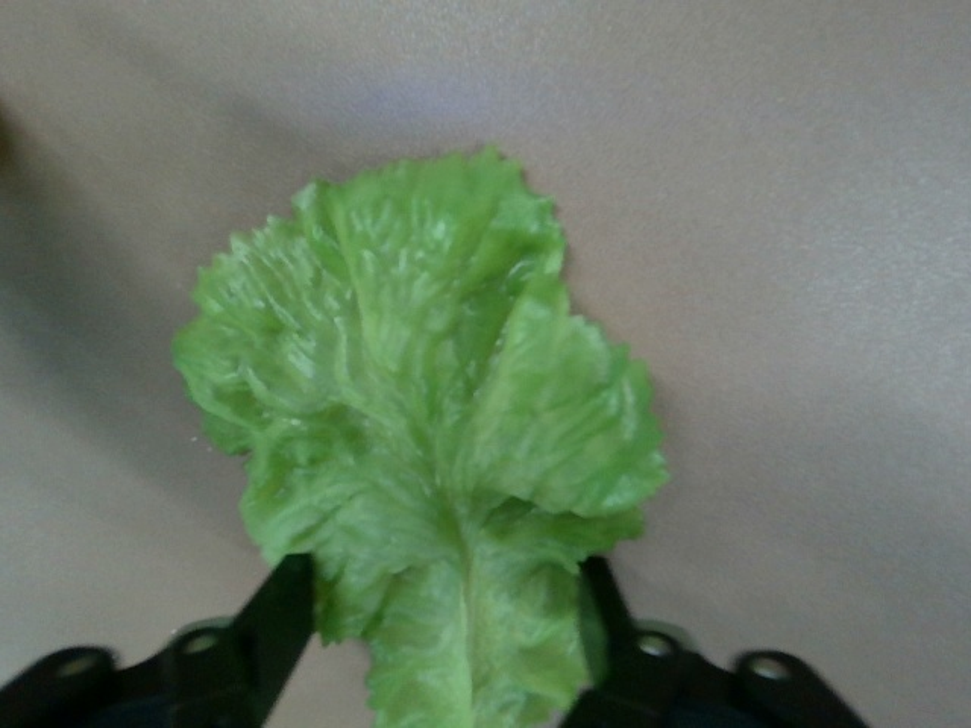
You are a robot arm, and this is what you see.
Give me the fingertip distance to the ruffled green lettuce leaf.
a) 1.5 in
b) 2.3 in
b
